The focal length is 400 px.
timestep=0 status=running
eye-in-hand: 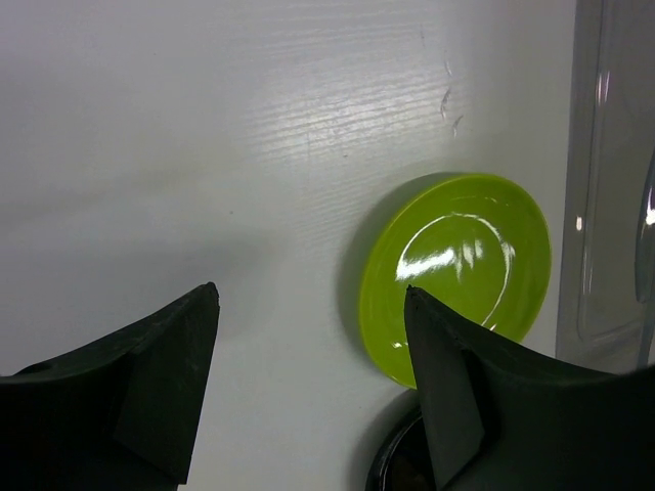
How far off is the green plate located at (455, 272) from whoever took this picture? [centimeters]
Around 27.7 cm.
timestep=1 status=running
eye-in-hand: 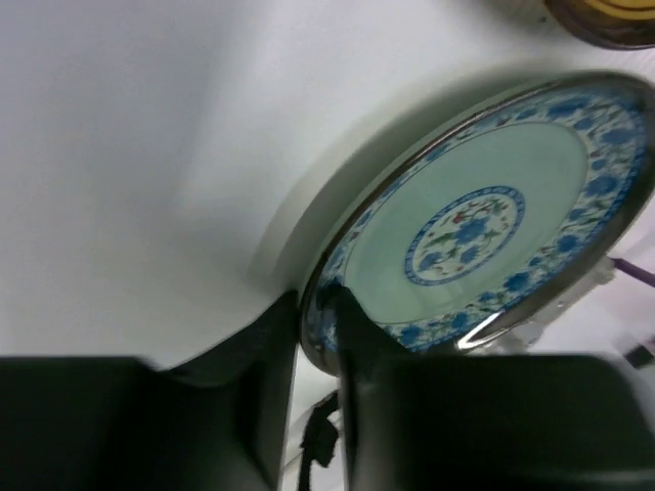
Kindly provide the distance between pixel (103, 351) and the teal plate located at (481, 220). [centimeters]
I'd say 14.0 cm.
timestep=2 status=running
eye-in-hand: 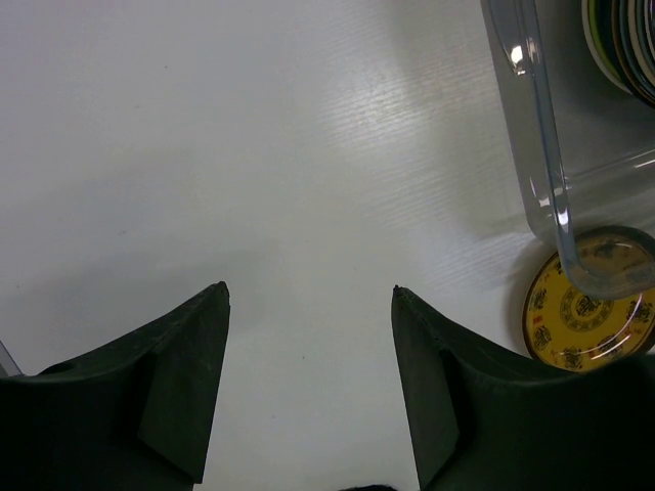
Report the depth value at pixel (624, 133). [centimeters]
33.9 cm from the camera.
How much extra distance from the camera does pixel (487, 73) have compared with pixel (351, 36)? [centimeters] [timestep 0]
Approximately 3.3 cm.
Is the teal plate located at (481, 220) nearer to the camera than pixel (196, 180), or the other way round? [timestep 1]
It looks like pixel (196, 180) is nearer.
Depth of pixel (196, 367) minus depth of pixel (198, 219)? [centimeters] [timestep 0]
Something like -8.9 cm.
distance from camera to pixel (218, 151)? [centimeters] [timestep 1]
Looks like 9.0 cm.
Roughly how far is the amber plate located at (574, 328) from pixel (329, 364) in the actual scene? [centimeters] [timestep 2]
It comes to 23.4 cm.
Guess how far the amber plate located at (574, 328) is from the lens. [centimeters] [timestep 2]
It's 37.8 cm away.
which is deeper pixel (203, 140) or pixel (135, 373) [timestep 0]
It's pixel (203, 140).
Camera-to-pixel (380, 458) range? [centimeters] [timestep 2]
39.2 cm, roughly.
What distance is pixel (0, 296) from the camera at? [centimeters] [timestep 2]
30.8 cm or so.
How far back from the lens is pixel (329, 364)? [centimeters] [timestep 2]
35.9 cm from the camera.
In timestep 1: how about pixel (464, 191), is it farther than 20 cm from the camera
No.
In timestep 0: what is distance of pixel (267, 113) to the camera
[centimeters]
Estimated at 20.9 cm.
